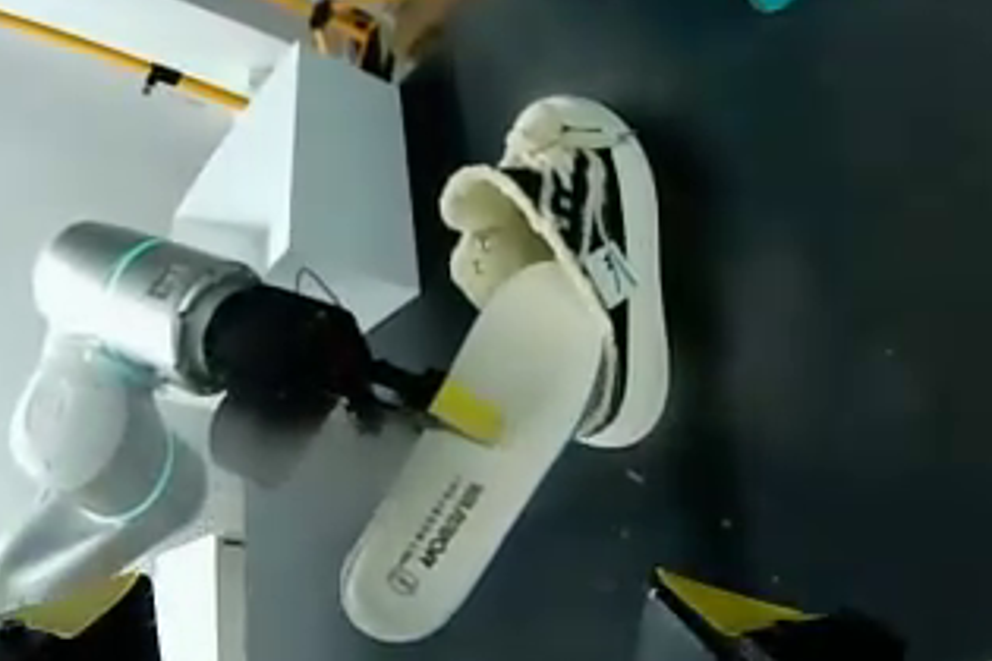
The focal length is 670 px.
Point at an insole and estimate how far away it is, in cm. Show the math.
Position in the image: (530, 360)
Edges: (429, 432), (538, 490)
Size in the image = sqrt((538 - 429)**2 + (490 - 432)**2) = 123 px
True size ~ 6.7 cm
Distance = focal length * true size / size in the image = 670 * 6.7 / 123 = 36.5 cm
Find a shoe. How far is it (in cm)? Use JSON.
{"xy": [571, 203], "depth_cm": 39.3}
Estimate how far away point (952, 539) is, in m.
0.226
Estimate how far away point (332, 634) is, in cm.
62.5
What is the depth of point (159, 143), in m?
1.882
